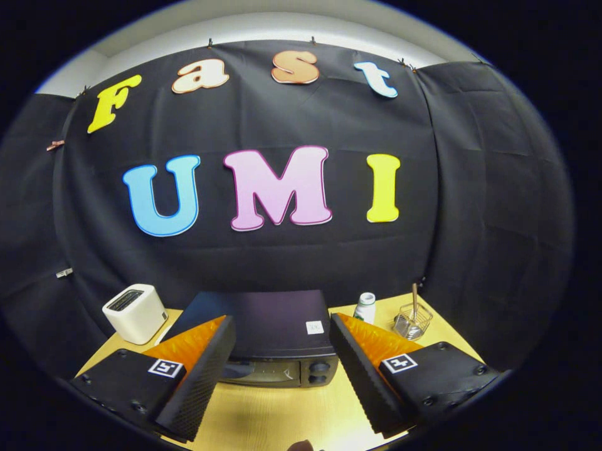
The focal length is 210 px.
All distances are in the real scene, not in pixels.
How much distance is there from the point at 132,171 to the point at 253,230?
0.58 metres

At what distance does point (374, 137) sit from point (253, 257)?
736 mm

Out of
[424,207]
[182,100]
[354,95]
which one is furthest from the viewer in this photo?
[424,207]

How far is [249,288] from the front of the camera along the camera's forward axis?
0.76 m

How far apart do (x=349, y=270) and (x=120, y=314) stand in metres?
0.84

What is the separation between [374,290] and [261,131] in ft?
2.96

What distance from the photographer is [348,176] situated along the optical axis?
2.462 ft

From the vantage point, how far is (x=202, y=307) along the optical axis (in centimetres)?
39.2

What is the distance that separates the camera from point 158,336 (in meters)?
0.43

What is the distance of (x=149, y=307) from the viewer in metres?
0.46

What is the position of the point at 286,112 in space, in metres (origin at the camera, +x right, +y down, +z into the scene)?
(-0.042, -0.492, 0.667)

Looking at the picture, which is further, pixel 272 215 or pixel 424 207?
pixel 424 207

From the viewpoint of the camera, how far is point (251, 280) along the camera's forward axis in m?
0.76

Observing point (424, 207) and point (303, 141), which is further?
point (424, 207)

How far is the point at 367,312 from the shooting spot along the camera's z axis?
0.47 m

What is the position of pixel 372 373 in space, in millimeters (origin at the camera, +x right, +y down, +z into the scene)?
(34, 74, 64)

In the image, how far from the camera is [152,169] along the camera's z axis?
1.975 ft

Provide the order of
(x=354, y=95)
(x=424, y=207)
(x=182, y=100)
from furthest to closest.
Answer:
(x=424, y=207)
(x=354, y=95)
(x=182, y=100)

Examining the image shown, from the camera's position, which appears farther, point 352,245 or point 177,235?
point 352,245

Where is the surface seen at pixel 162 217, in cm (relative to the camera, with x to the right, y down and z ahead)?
(-51.7, -4.3, 64.4)

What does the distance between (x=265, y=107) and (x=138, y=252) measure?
0.83 m

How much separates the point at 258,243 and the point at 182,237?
0.29 m

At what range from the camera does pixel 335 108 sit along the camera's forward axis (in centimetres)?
69.6
